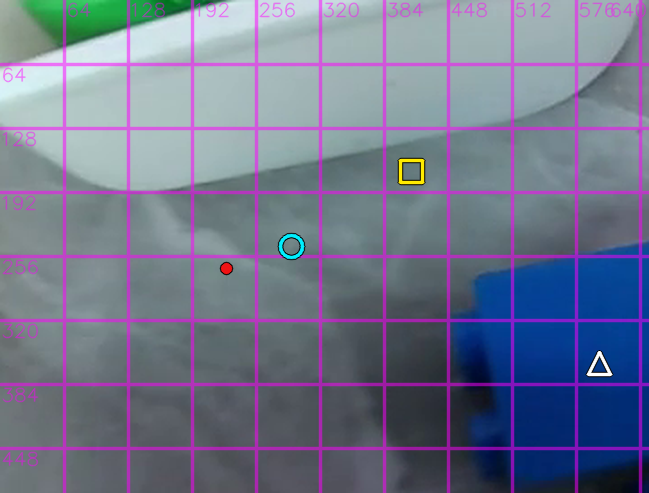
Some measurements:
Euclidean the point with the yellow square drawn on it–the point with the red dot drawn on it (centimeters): 4
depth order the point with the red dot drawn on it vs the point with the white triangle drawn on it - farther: point with the red dot drawn on it
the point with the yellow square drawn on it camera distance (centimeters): 15
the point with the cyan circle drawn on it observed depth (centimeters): 15
